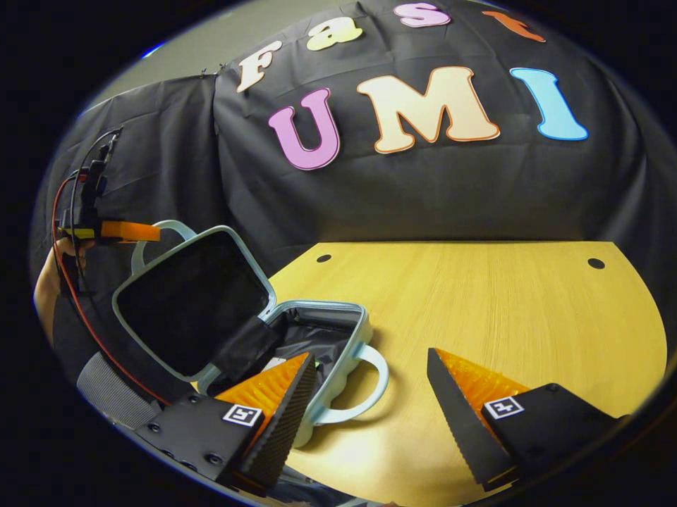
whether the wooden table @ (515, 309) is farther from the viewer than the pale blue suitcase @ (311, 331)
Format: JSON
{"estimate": false}
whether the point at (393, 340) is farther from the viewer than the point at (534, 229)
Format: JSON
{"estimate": false}
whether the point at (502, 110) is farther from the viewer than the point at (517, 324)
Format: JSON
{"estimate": true}
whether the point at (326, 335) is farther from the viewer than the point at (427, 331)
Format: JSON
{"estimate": true}
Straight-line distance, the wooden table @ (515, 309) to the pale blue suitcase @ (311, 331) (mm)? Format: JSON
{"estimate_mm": 434}
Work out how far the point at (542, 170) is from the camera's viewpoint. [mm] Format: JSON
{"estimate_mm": 399}
